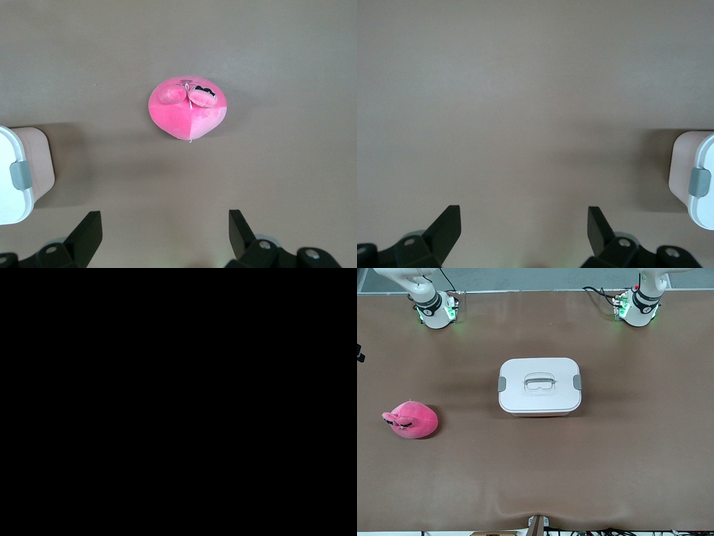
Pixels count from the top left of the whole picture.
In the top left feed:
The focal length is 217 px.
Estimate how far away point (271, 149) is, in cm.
60.1
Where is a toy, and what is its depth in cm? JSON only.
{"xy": [188, 107], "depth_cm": 43.7}
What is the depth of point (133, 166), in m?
0.630
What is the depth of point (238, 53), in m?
0.562
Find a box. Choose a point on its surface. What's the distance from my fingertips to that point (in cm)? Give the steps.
Where the fingertips would meet: pixel (165, 213), depth ≈ 16.4 cm
Box: pixel (24, 174), depth ≈ 49.1 cm
Forward = object depth − fingertip depth = 49.1 − 16.4 = 32.7 cm
Right of the fingertips ≈ -34.5 cm
Down from the fingertips ≈ 3.0 cm
Total distance = √(forward² + right² + down²) = √(32.7² + (-34.5)² + 3.0²) = 47.6 cm
